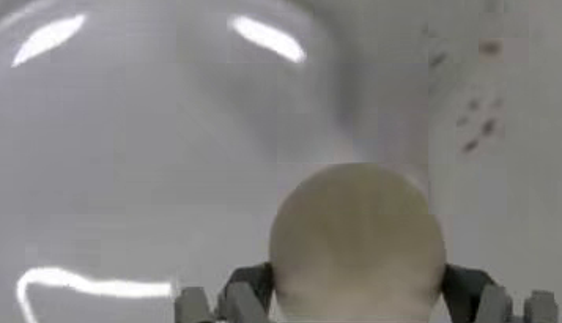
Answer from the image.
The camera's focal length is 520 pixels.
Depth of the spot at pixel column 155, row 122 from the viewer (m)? 0.338
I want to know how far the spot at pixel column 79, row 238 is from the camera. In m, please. 0.339
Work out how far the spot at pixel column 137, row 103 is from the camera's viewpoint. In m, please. 0.336
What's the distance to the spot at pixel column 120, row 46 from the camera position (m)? 0.329
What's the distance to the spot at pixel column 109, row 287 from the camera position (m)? 0.341
